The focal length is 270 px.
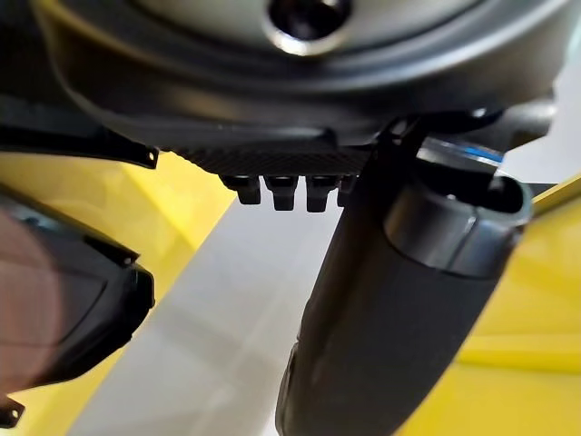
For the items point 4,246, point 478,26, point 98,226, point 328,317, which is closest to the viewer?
point 478,26

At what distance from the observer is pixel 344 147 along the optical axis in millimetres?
63

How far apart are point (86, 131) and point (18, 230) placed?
60 mm

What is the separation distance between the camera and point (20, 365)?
182 mm

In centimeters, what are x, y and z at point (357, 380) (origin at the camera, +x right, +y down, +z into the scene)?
(1.3, 3.6, 6.6)

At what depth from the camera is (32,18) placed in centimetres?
10.7

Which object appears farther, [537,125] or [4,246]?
[4,246]

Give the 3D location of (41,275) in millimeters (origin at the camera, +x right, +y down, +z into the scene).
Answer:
(-156, 28, 163)

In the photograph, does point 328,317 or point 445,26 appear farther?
point 328,317

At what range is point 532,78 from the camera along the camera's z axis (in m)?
0.046

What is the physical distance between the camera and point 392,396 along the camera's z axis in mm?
68

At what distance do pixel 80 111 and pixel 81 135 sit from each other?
1.3cm

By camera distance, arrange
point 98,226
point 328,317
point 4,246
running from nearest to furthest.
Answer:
point 328,317, point 4,246, point 98,226

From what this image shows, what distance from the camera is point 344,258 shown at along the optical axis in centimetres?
6.0

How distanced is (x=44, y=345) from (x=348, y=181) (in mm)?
241

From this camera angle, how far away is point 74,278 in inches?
7.53

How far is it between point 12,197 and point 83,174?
0.049m

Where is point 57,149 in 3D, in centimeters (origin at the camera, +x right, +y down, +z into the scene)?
(-12.3, -4.0, 13.6)

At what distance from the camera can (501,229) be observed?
0.048m

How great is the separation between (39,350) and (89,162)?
141 millimetres

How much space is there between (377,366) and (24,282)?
0.197 m

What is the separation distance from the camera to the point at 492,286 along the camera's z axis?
0.053 metres

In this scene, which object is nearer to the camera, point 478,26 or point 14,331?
point 478,26
